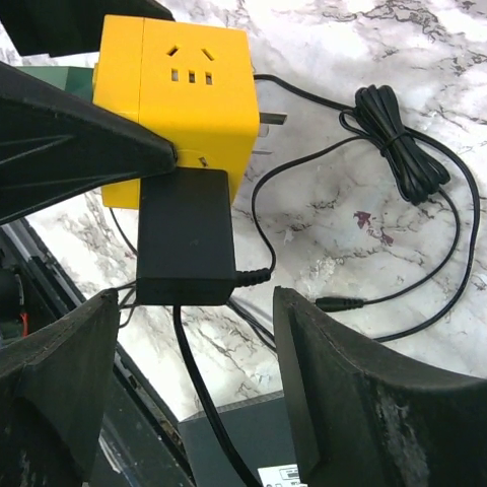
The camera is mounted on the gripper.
Would moving the metal prong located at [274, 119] rightward in the camera view bring it horizontally closer to the yellow cube socket? no
If this image were mirrored top-to-bottom, would the metal prong then be to the left or right of the yellow cube socket? right
